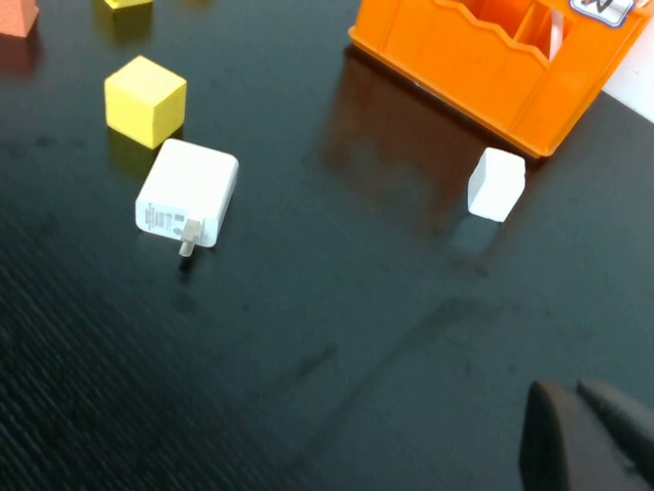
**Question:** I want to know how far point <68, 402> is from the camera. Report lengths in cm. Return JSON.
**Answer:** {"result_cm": 27.4}

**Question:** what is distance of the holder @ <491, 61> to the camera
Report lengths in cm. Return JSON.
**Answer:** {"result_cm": 45.6}

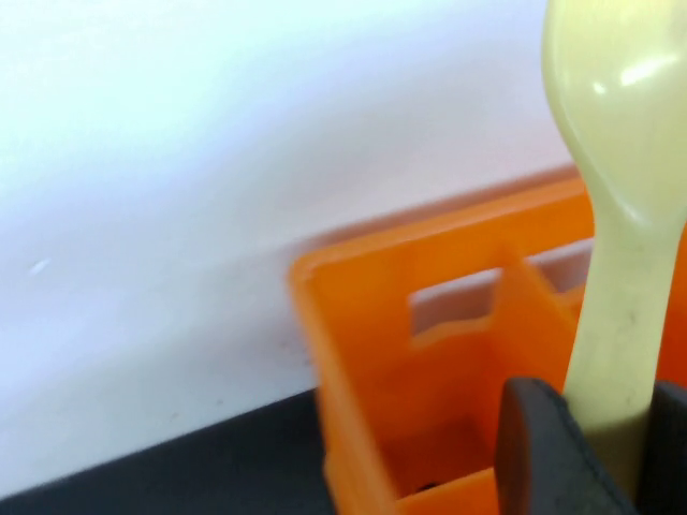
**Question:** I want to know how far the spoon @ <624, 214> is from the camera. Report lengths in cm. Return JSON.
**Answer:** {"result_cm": 11.6}

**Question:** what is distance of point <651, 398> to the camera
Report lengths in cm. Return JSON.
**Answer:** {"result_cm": 10.5}

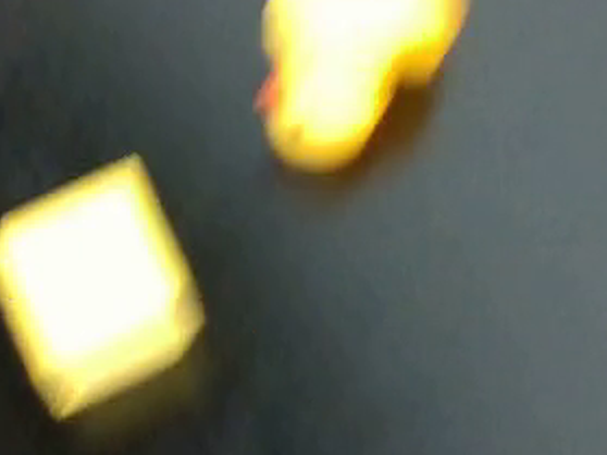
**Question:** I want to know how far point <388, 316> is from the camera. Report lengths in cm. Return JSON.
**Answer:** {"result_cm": 35.5}

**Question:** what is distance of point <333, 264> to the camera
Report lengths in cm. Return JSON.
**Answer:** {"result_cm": 36.0}

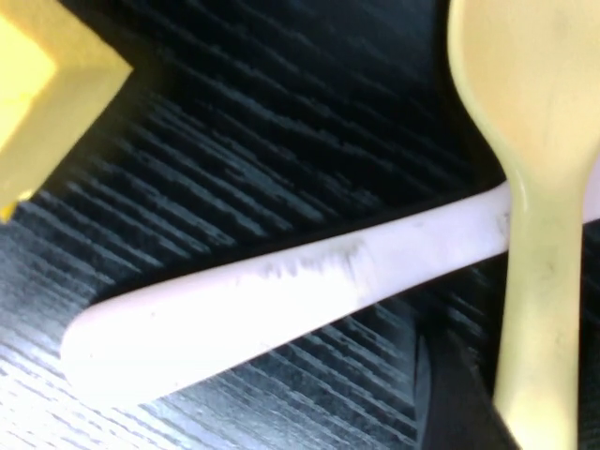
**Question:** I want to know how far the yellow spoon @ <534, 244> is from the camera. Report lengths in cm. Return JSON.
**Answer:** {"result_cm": 11.3}

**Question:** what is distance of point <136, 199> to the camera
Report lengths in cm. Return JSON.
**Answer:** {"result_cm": 11.6}

